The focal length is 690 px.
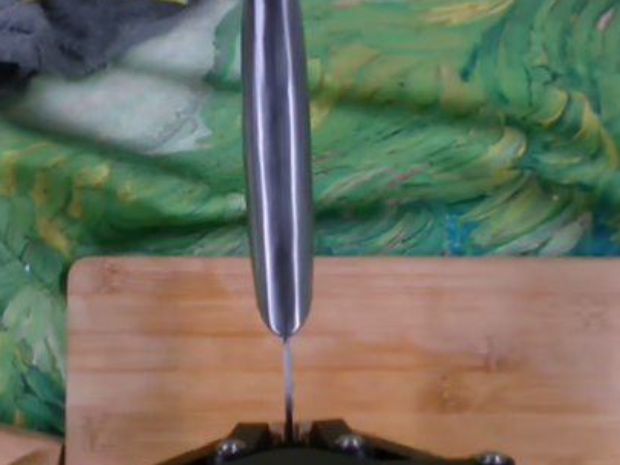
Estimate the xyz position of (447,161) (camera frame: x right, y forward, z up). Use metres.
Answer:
(0.070, 0.354, 0.036)

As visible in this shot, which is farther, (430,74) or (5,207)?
(430,74)

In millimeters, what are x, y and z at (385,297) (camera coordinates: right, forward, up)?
(39, 357, -34)

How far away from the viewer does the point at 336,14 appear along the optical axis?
1.251 feet

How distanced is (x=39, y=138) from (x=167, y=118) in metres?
0.07

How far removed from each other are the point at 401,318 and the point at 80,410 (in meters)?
0.17

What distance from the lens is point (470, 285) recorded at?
1.171 ft

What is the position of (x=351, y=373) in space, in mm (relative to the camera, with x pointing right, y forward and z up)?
(21, 355, -73)

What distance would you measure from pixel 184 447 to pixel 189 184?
0.14m

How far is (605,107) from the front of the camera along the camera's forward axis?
0.38 meters

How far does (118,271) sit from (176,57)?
0.12 m

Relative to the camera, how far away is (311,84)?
0.38m

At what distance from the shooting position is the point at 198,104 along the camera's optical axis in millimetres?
366

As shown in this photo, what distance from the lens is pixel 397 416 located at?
1.160 feet

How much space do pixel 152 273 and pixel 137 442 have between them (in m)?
0.09

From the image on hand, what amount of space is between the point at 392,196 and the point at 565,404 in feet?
0.45

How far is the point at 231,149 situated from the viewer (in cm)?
36.4

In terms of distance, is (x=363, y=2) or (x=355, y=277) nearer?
(x=355, y=277)

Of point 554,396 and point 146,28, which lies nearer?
point 554,396

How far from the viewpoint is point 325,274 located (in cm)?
35.8

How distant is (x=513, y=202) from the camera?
1.200 ft
